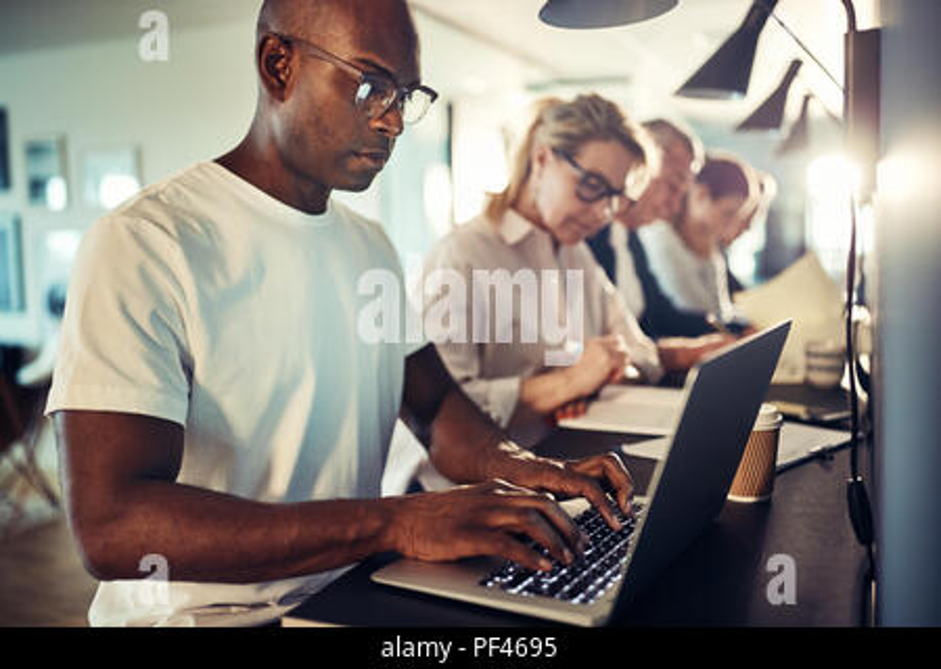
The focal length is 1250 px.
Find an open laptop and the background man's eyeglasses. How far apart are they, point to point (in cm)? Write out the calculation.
Open laptop: at (657, 515), depth ~ 95.2 cm
Background man's eyeglasses: at (375, 86), depth ~ 125.2 cm
Offset across the image ~ 45.3 cm
Depth offset = 125.2 - 95.2 = 30.0 cm
Distance = sqrt(offset across the image**2 + depth offset**2) = sqrt(45.3**2 + 30.0**2) = 54.3 cm
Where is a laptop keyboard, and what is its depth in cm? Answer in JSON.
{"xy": [580, 569], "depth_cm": 104.7}
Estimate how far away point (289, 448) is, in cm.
126.2
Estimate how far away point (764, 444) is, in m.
1.247
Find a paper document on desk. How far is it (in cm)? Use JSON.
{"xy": [787, 444], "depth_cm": 147.2}
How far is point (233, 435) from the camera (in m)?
1.226
